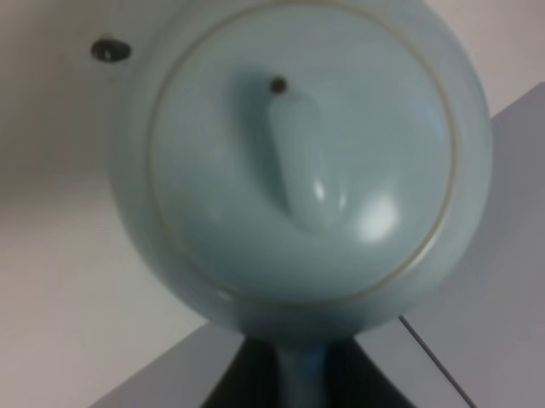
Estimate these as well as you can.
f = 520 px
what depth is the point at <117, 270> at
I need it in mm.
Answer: Depth: 237 mm.
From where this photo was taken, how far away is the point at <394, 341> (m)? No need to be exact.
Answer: Depth: 0.37 m.
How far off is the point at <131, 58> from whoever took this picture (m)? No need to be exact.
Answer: Maybe 0.16 m.
